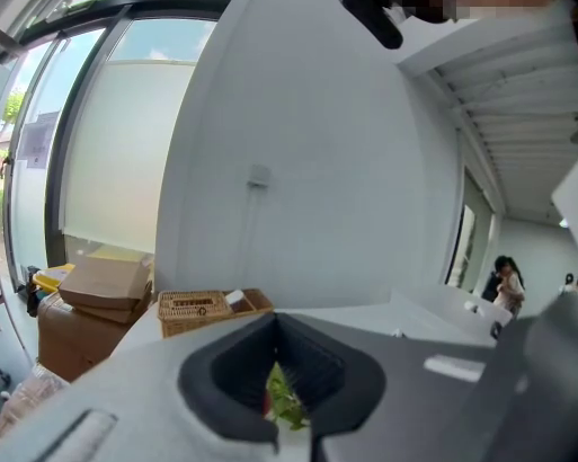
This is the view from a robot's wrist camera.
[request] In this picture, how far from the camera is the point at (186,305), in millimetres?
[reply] The camera is 353 mm from the point at (186,305).
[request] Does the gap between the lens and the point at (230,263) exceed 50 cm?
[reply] yes
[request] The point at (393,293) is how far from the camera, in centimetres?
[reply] Depth: 114.0 cm.
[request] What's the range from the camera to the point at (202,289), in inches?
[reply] I'd say 25.7 in.
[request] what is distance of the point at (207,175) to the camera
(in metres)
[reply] The camera is 0.596 m from the point at (207,175).
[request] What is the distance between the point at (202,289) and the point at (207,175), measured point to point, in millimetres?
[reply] I'd say 482 mm.
